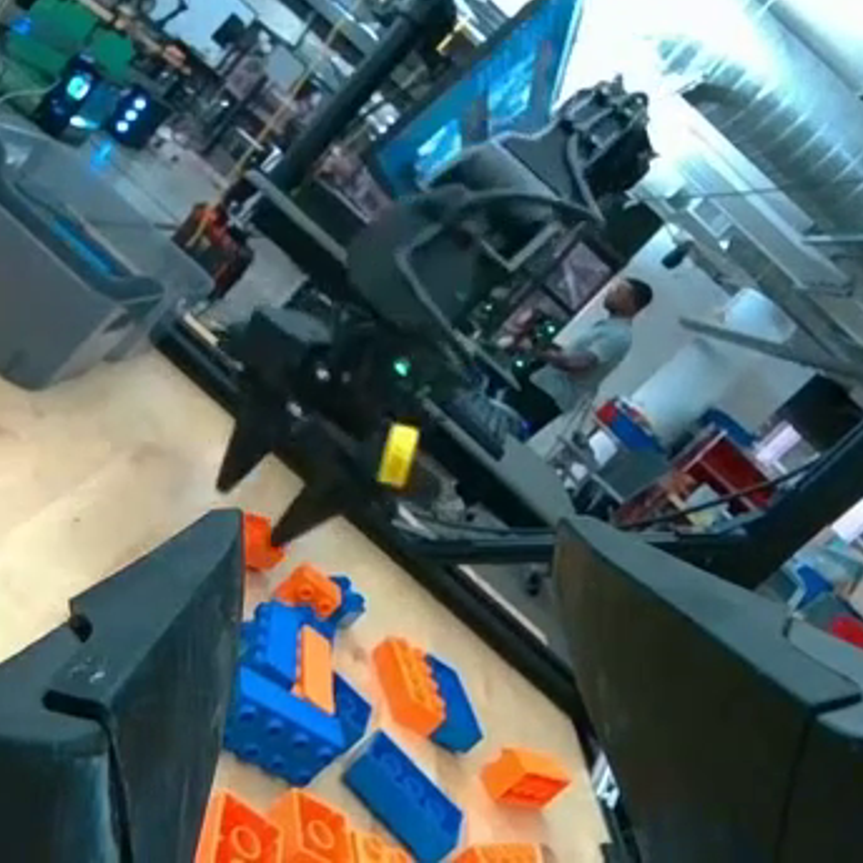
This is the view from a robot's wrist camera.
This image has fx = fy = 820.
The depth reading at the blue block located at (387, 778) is 424mm.
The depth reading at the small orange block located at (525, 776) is 536mm.
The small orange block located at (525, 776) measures 46mm across.
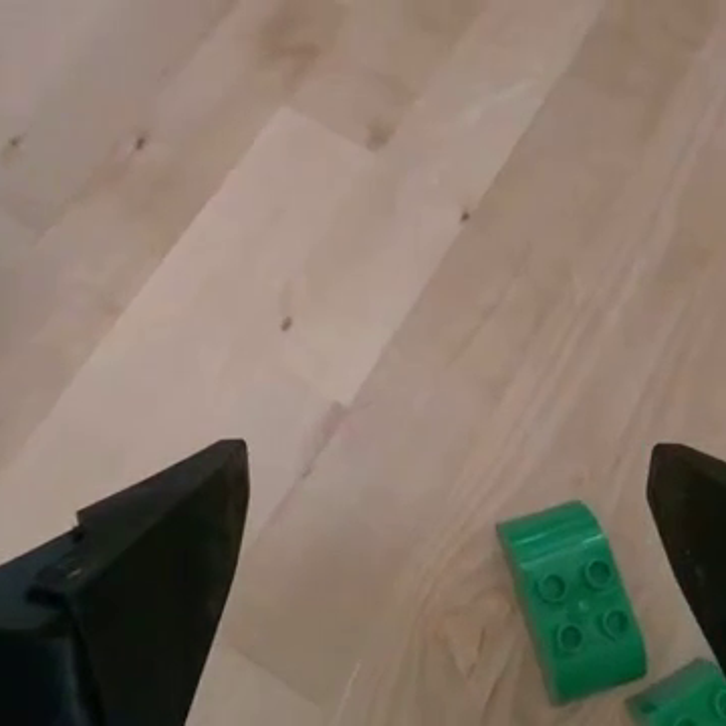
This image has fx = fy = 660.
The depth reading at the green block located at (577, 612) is 213mm.
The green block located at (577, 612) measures 34mm across.
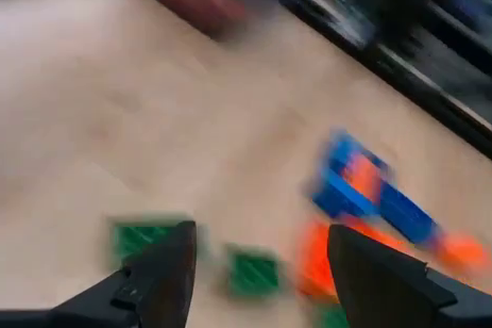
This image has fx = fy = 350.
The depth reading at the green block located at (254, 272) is 267mm.
